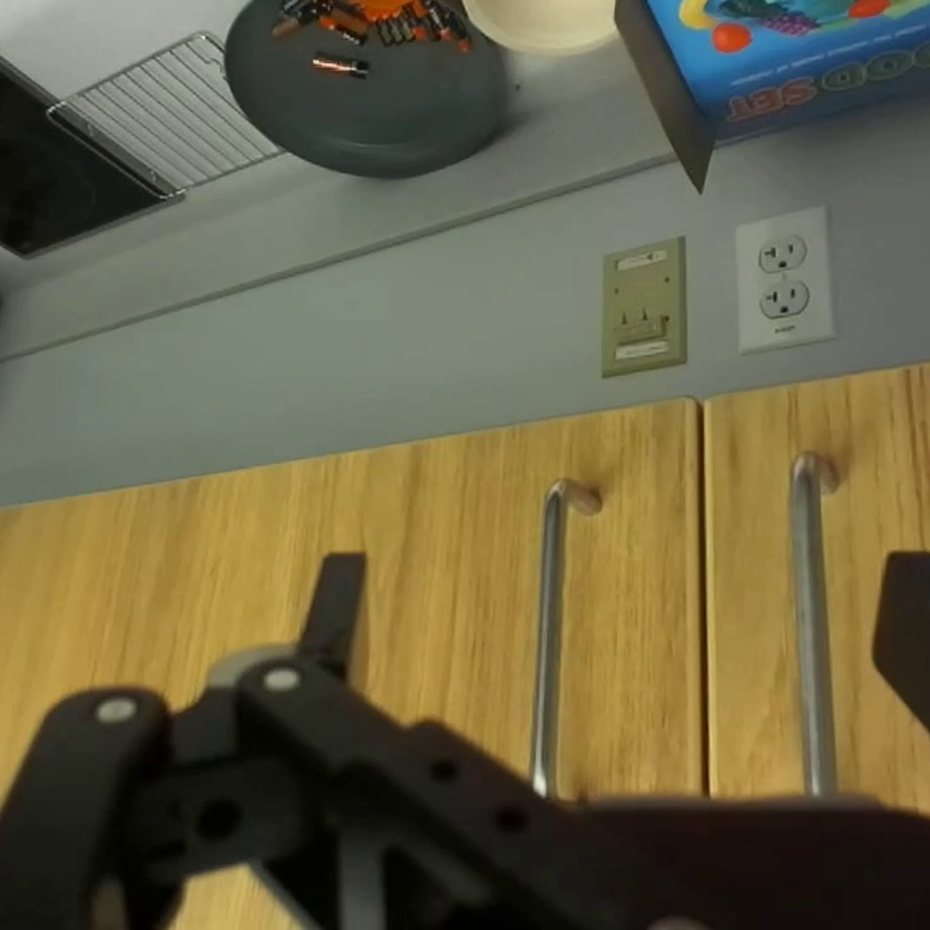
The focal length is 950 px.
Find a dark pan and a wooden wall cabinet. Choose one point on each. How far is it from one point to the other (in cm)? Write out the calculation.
Dark pan: at (363, 105), depth ~ 90.5 cm
Wooden wall cabinet: at (443, 517), depth ~ 36.8 cm
Difference in the image plane ~ 37.1 cm
Depth difference = 90.5 - 36.8 = 53.7 cm
Straight-line distance = sqrt(difference in the image plane**2 + depth difference**2) = sqrt(37.1**2 + 53.7**2) = 65.3 cm
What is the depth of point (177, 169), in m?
1.06
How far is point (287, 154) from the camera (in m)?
1.02
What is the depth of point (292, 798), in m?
0.11
